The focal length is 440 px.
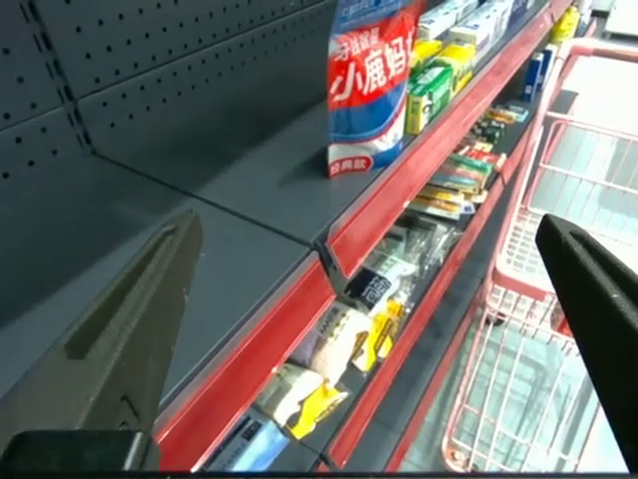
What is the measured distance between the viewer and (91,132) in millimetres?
500

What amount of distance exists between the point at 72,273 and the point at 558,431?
1259mm

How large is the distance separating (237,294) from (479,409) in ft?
3.633

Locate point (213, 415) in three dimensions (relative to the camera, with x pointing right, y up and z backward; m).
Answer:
(-0.068, -0.114, -0.283)

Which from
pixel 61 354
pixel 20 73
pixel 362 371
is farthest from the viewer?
pixel 362 371

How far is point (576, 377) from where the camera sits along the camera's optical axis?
127.0 centimetres

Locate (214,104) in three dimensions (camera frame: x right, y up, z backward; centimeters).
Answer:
(-13.6, 17.6, -58.3)

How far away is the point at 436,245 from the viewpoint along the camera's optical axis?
36.69 inches

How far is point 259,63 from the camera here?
678 millimetres

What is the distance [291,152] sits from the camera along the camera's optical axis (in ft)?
1.530

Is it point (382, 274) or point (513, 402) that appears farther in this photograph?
point (513, 402)

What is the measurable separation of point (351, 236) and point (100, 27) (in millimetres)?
350

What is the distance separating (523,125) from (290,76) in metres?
1.004

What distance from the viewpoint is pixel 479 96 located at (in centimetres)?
60.4

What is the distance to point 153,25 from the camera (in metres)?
0.517

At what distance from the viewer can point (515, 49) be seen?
0.740m

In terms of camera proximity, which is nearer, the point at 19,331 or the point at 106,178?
the point at 19,331

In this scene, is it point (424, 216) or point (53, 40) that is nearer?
point (53, 40)

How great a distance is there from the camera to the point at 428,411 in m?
1.185

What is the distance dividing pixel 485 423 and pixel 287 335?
105.7 centimetres

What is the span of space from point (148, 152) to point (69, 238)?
0.143 metres

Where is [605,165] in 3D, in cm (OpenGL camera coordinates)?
(145.1, 37.4, -215.0)

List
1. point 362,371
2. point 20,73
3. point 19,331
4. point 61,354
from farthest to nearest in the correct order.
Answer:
point 362,371 → point 20,73 → point 19,331 → point 61,354
